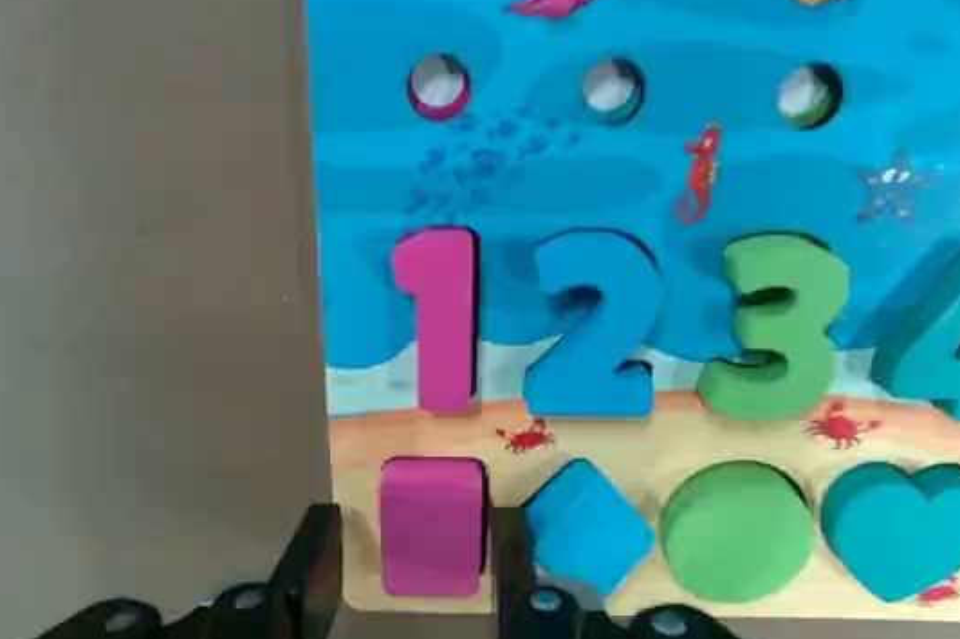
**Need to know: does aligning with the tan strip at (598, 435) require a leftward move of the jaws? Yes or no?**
No

